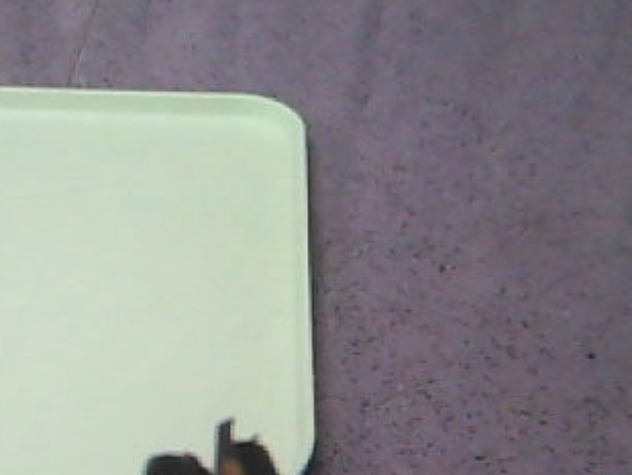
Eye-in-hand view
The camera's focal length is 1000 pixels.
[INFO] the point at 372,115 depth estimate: 21.0 inches
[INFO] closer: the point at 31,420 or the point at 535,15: the point at 31,420
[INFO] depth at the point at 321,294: 16.3 inches
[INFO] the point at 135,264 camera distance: 16.5 inches
